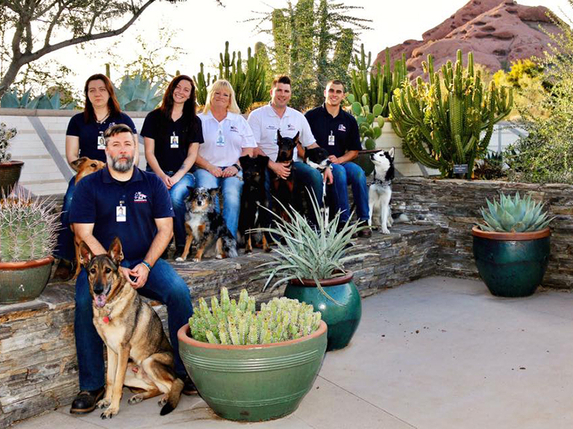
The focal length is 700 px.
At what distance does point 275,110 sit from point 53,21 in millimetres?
9978

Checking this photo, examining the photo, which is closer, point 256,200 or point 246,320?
point 246,320

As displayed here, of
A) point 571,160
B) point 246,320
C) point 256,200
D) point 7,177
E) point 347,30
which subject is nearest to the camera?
point 246,320

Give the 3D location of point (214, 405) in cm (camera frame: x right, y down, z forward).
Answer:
(-40, 105, 382)

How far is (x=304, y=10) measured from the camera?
21.3 metres

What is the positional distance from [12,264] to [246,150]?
2.87 metres

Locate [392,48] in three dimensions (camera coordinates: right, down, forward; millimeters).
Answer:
(6763, -10610, 44341)

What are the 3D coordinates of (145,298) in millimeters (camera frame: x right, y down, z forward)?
(-952, 565, 4676)

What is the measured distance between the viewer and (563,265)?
709 centimetres

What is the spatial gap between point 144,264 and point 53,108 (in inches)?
138

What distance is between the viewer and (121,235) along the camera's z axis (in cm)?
426

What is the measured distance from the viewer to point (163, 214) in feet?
14.2

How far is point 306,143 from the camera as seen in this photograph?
7.18 meters

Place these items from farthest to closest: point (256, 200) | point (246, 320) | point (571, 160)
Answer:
point (571, 160) > point (256, 200) > point (246, 320)

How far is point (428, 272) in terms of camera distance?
796 centimetres

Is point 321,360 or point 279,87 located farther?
point 279,87

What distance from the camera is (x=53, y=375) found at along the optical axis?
4105 millimetres

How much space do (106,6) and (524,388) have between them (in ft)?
43.4

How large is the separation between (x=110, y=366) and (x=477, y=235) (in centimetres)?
416

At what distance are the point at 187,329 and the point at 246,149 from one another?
2795mm

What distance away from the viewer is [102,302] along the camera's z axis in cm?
381

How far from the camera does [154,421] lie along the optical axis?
3908 mm

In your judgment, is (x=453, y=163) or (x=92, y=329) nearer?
(x=92, y=329)
